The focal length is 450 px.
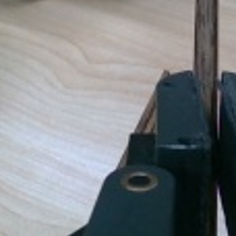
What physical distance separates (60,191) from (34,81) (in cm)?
9.0

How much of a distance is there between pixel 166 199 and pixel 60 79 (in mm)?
257

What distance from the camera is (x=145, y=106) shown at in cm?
28.4

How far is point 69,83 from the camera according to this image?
0.311m

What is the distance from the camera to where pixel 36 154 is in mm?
287

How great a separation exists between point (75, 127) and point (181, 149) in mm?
219

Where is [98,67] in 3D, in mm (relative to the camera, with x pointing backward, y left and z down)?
(-314, 13, -35)

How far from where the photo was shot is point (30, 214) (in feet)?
0.869

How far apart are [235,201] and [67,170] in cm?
20.1

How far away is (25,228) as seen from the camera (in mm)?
261

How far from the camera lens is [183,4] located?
327mm

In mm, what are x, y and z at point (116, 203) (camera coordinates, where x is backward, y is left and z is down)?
(-65, 0, 12)

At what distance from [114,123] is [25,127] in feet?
0.196

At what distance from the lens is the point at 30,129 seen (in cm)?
29.8

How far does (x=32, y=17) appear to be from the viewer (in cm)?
36.0

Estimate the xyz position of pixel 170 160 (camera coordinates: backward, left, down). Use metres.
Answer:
(-0.075, -0.009, 0.007)

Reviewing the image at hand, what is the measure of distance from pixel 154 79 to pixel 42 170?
3.55 inches

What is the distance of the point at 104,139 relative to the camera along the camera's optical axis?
279 millimetres
